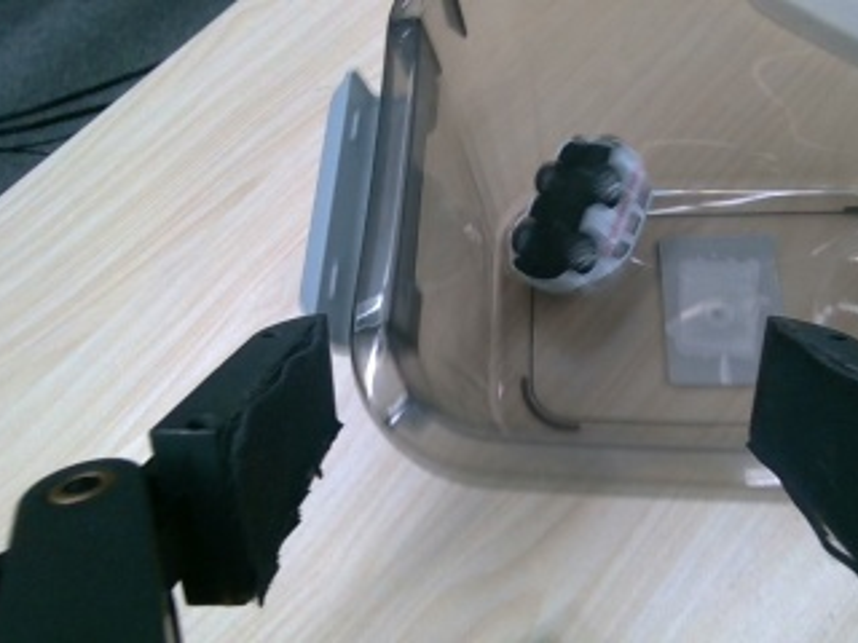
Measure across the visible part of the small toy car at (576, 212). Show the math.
Real size ≈ 4.7 cm
Endpoints: (536, 196), (638, 237)
Apparent size = √((638 - 536)² + (237 - 196)²) = 110 px
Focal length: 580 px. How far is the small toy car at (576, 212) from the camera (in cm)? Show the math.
Depth = focal length × real size / apparent size = 580 × 4.7 / 110 = 24.8 cm
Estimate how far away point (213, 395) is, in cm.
7.3
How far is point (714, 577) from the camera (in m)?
0.228
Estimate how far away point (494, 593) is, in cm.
23.6
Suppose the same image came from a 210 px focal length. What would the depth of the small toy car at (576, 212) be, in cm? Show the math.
Depth = focal length × real size / apparent size = 210 × 4.7 / 110 = 9.0 cm
